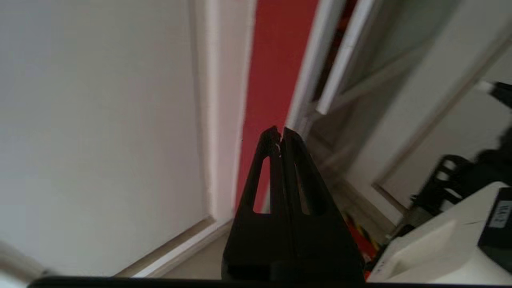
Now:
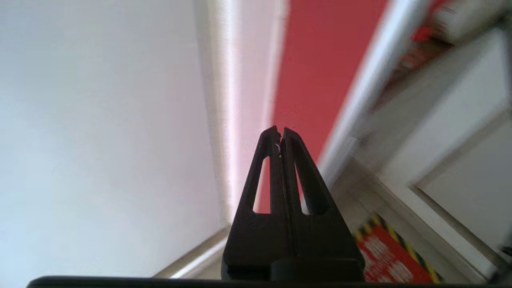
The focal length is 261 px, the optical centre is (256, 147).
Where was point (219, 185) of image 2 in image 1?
[201, 170]
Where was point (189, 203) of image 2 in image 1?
[174, 183]
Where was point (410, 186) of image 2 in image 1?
[373, 185]
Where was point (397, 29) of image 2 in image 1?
[323, 35]
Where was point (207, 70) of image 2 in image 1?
[194, 65]
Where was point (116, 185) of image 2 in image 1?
[117, 155]
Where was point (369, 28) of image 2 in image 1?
[307, 34]
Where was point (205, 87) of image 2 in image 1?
[192, 78]
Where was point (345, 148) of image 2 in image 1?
[300, 128]
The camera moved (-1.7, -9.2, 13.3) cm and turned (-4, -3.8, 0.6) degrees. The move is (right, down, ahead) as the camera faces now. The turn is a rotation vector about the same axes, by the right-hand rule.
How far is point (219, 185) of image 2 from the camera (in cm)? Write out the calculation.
Match in image 1: (201, 170)
Lens distortion: small
With the camera's turn undone = (201, 170) rotated by (4, 3.8, -0.6) degrees = (219, 152)
Shift in y = 152 - 185 = -33 px
Pixels from centre = 152 - 147 = 5 px
Depth = (focal length × move down - pixels from centre × move ahead) / shift = (261 × (-9.2) - 5 × 13.3) / (-33) = (-2401.2 - 66.5) / (-33) = -2467.7 / (-33) = 74.8 cm
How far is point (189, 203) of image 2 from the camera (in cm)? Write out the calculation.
Match in image 1: (174, 183)
Lens distortion: small
With the camera's turn undone = (174, 183) rotated by (4, 3.8, -0.6) degrees = (193, 165)
Shift in y = 165 - 203 = -38 px
Pixels from centre = 165 - 147 = 18 px
Depth = (focal length × move down - pixels from centre × move ahead) / shift = (261 × (-9.2) - 18 × 13.3) / (-38) = (-2401.2 - 239.4) / (-38) = -2640.6 / (-38) = 69.5 cm
